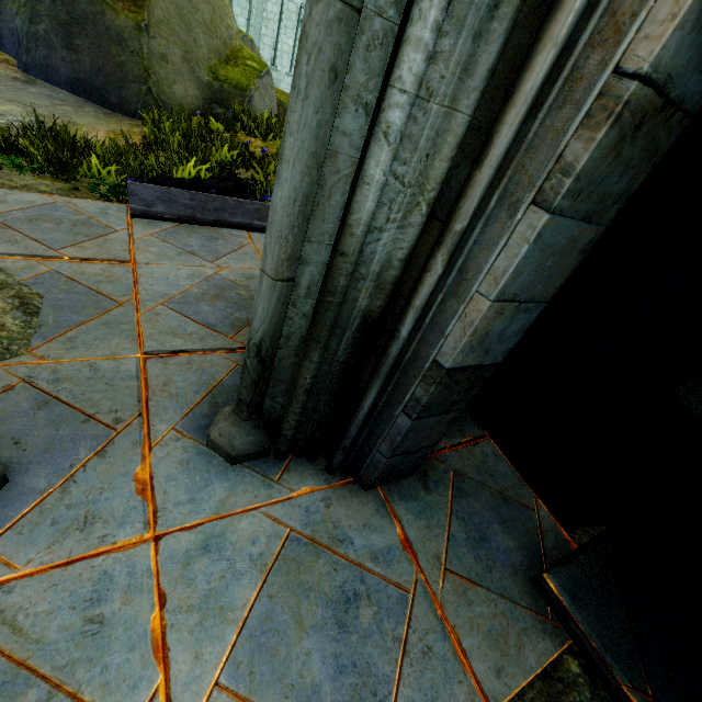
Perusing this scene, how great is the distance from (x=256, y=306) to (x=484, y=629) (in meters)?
1.77

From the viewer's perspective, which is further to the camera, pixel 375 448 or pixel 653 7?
pixel 375 448

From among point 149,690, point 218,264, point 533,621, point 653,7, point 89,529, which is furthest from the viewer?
point 218,264

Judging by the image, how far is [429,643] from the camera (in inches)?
59.4

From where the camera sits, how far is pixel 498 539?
6.51ft

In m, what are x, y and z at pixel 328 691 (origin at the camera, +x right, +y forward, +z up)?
(-0.08, 1.29, -1.26)

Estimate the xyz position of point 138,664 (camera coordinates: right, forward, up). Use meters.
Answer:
(-0.72, 1.20, -1.07)

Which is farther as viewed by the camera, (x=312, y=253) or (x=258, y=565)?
(x=258, y=565)

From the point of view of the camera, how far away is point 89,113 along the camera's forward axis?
6441 mm

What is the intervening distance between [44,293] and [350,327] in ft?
7.28

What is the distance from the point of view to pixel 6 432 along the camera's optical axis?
1.61m

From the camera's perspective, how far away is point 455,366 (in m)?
1.40

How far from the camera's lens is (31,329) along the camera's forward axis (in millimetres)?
2062

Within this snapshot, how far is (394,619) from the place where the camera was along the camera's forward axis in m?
1.54

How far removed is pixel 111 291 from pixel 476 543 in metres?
2.89

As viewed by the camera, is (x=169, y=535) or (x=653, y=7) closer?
(x=653, y=7)

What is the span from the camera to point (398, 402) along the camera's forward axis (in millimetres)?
1585

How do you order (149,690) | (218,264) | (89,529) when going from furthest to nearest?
(218,264), (89,529), (149,690)

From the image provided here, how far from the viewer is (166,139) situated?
4.97 meters

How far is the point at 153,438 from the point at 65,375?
627 mm

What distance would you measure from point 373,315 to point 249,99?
390 inches

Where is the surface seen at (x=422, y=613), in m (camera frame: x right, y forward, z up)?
(0.32, 1.59, -1.19)

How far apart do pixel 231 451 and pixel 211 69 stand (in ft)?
33.6
